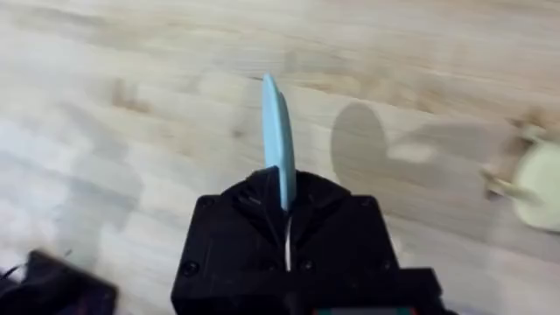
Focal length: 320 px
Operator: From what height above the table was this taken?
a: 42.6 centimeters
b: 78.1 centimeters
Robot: a
